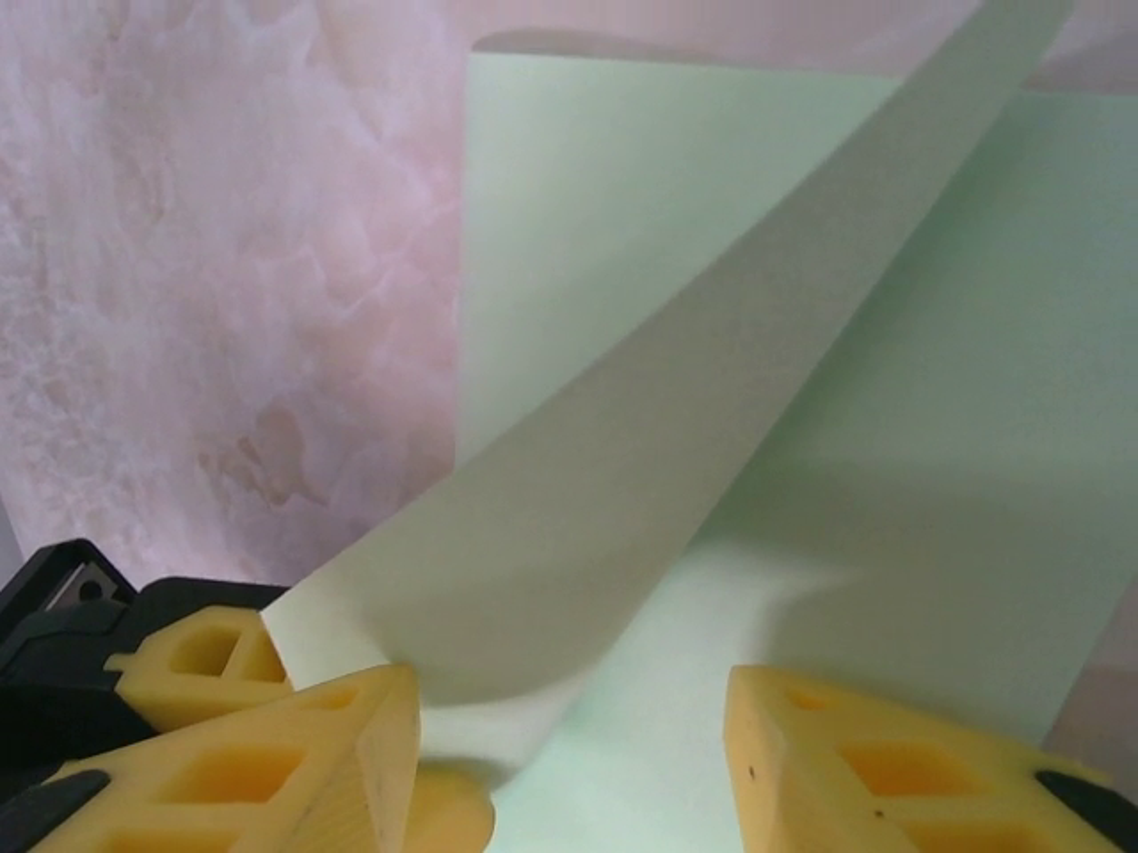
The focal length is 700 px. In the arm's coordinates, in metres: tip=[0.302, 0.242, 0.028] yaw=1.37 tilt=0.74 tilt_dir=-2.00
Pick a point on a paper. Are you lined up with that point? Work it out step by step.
Paper: pixel (507, 578)
Spot straight below the gripper: (657, 636)
Offset right in the picture ≈ -0.009 m
Offset up in the picture ≈ 0.015 m
Picture right, in the arm's axes = (cos(yaw), sin(yaw)) = (cos(1.37), sin(1.37)) = (0.199, 0.980)
Picture up, in the arm's axes = (-sin(yaw), cos(yaw)) = (-0.980, 0.199)
Move = offset right * picture right + offset up * picture up = -0.009 * (0.199, 0.980) + 0.015 * (-0.980, 0.199) = (-0.016, -0.006) m
Goal = tip + move = (0.302, 0.242) + (-0.016, -0.006) = (0.286, 0.236) m
Distance to move = sqrt((-0.016)^2 + (-0.006)^2) = 0.017 m
Lined up (within 0.02 m)? 0.017 < 0.02, so yes
